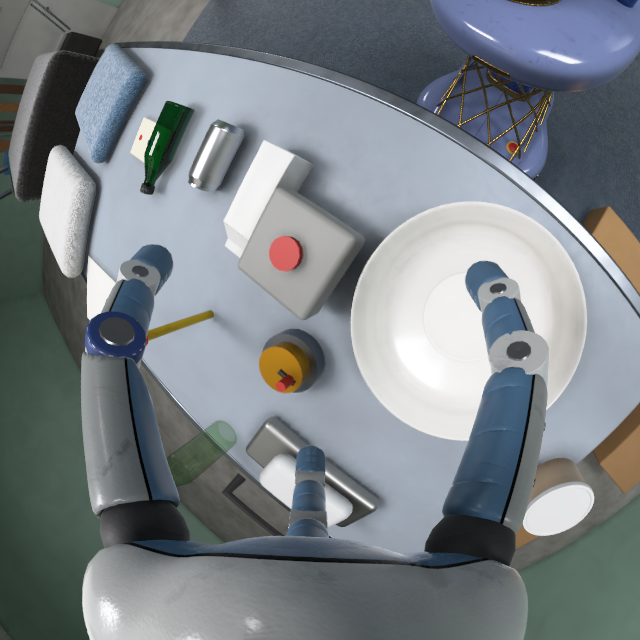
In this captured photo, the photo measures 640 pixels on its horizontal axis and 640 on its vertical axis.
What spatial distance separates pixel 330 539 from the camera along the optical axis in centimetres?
3.1

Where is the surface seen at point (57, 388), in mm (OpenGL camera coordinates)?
(-3674, -959, -2845)

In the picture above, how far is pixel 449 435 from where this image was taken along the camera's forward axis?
323mm

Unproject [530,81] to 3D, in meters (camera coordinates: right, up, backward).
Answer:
(0.276, 0.313, -0.219)

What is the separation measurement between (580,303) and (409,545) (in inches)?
23.23

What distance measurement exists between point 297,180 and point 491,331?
1.230 ft

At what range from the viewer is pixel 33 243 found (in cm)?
302.8

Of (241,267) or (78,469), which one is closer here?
(241,267)

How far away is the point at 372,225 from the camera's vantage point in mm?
378

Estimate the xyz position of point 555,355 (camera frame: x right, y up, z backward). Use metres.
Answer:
(0.286, -0.043, -0.273)

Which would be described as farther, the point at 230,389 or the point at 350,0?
the point at 350,0

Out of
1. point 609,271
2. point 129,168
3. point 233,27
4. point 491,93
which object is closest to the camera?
point 609,271

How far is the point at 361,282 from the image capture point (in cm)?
32.2

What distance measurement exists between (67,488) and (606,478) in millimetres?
4802

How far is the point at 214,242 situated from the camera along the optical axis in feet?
1.630

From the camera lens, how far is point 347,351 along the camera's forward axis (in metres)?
0.441

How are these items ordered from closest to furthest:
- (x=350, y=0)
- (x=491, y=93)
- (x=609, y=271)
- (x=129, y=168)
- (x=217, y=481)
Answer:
1. (x=609, y=271)
2. (x=129, y=168)
3. (x=491, y=93)
4. (x=350, y=0)
5. (x=217, y=481)

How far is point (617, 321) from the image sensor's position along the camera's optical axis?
256 millimetres

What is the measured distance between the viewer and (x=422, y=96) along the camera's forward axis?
0.752 m

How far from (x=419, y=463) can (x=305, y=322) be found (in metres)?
0.308

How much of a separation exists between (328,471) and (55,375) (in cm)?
458.7

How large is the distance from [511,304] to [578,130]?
1405 mm

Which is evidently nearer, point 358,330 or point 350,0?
point 358,330
